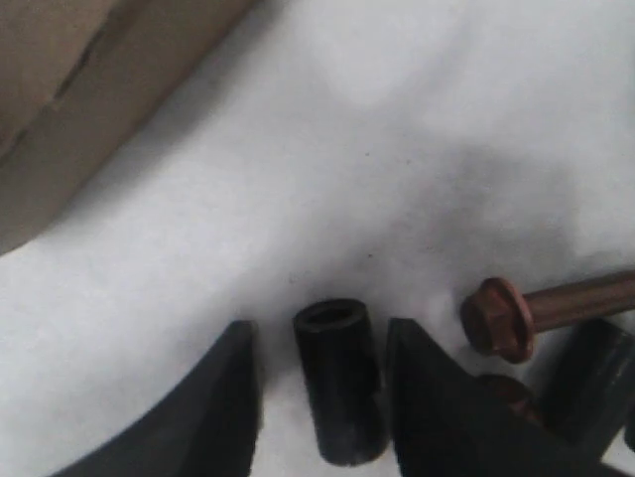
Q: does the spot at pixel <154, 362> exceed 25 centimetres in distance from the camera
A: No.
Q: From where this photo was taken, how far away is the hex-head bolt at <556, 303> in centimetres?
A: Close to 12.0 centimetres.
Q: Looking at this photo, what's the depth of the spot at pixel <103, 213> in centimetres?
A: The depth is 11.2 centimetres.
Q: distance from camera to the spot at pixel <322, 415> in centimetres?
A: 11.2 centimetres.
